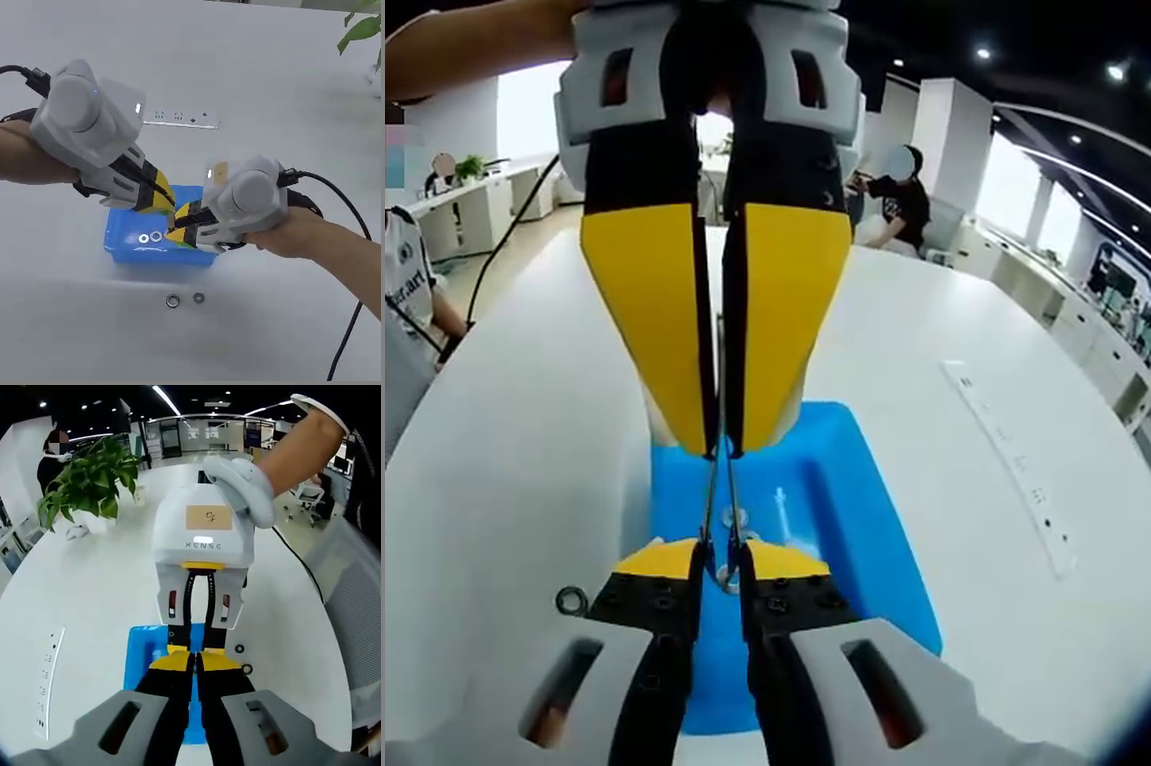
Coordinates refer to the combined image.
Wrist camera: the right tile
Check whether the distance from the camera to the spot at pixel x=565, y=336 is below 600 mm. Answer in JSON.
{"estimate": true}
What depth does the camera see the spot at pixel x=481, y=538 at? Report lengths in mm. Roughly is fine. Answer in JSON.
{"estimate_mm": 135}
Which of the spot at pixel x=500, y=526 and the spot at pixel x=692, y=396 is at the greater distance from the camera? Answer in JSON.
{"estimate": "spot at pixel x=500, y=526"}
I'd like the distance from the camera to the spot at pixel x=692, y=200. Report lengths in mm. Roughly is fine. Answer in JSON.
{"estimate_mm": 52}
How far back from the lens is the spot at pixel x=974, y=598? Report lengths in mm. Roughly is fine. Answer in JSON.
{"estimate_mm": 168}
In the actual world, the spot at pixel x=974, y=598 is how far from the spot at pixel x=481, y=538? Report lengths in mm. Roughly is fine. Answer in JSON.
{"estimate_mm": 331}
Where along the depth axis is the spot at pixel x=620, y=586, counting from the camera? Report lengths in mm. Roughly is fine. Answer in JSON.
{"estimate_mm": 67}
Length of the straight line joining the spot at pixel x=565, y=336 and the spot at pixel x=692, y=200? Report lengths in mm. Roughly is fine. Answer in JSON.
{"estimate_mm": 313}
